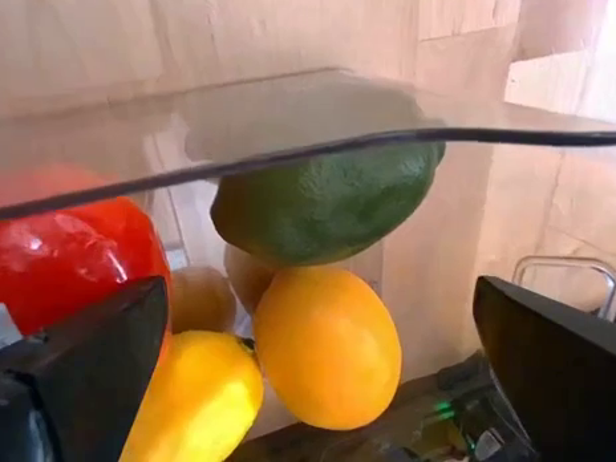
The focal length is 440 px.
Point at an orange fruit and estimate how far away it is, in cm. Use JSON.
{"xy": [327, 337], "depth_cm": 15.4}
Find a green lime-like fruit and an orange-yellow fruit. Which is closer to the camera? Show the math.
Green lime-like fruit: pixel (306, 211), depth ≈ 11.8 cm
Orange-yellow fruit: pixel (202, 298), depth ≈ 18.7 cm
Compare the depths: 11.8 < 18.7
Closer: green lime-like fruit
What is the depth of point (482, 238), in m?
0.232
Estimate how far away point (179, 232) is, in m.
0.169
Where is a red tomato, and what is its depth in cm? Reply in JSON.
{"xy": [43, 263], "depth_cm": 9.4}
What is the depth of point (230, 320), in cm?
19.8
